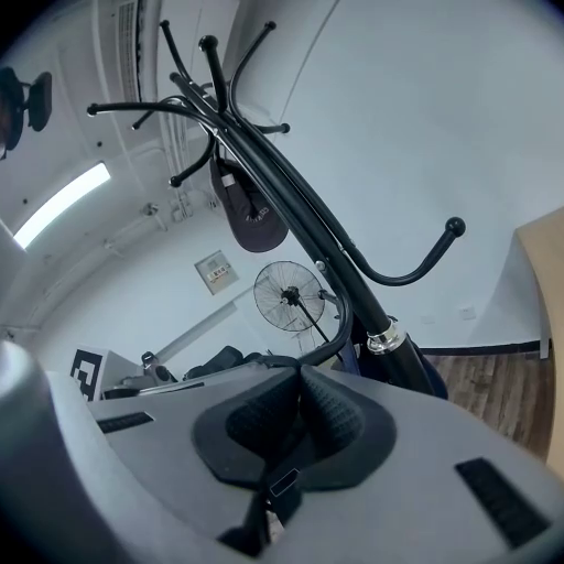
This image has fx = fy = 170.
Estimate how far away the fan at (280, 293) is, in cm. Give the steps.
True span: about 82.5 cm
Opposite edges: (254, 286), (324, 306)
Apparent span = sqrt((324 - 254)^2 + (306 - 286)^2) = 73 px
Depth = focal length * true span / apparent span = 170 * 82.5 / 73 = 192.1 cm
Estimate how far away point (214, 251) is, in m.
2.645
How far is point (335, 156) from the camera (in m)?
1.006
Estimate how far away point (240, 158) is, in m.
0.186
